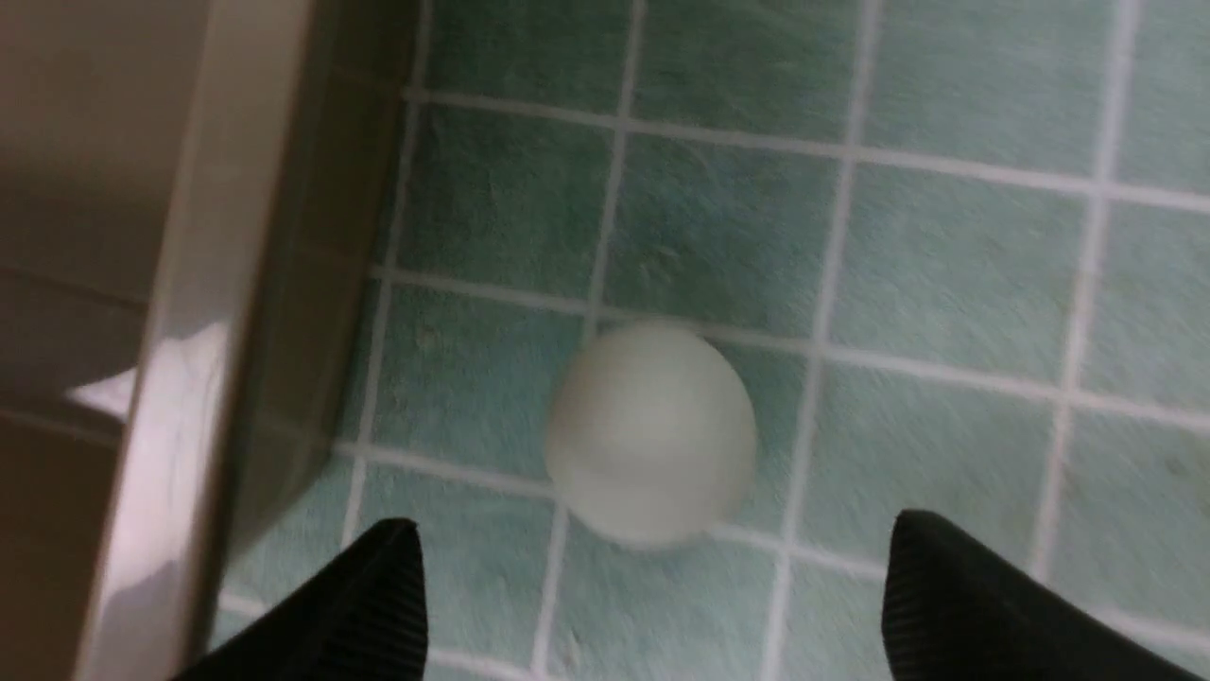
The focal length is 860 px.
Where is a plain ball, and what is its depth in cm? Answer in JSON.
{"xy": [653, 422], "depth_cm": 14.8}
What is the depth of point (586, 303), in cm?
18.6
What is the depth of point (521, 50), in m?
0.188
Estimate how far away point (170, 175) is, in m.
0.202
